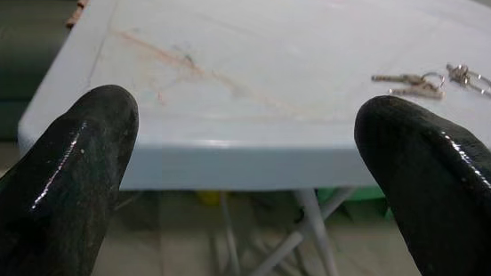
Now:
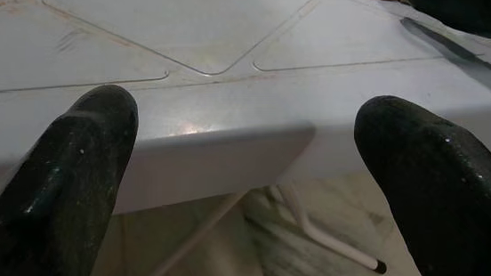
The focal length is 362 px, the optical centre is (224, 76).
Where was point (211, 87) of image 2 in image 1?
[314, 124]
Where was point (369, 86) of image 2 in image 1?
hidden
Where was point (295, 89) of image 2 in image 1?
hidden
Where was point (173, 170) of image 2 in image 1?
[299, 162]
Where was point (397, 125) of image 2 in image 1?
on the gripper
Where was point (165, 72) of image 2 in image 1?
[289, 115]
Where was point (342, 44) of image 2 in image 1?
hidden
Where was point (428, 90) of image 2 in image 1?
hidden
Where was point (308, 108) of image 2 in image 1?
hidden
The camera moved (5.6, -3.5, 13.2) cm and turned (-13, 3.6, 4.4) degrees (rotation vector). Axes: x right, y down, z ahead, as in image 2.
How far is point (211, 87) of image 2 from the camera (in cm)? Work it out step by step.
Same point in image 1: (314, 124)
Lens distortion: small
Corrected for the turn = (314, 124) rotated by (13, -3.6, -4.4) degrees = (290, 35)
Disparity in x = 290 - 211 = 79 px
Pixels from centre = 290 - 224 = 66 px
Depth = (focal length * move right - pixels from centre * move ahead) / disparity = (362 * 5.6 - 66 * 13.2) / 79 = (2027.2 - 871.2) / 79 = 1156 / 79 = 14.6 cm
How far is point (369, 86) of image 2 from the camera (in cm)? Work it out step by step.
Same point in image 1: hidden, so can't triangulate
Depth ≈ 15.4 cm
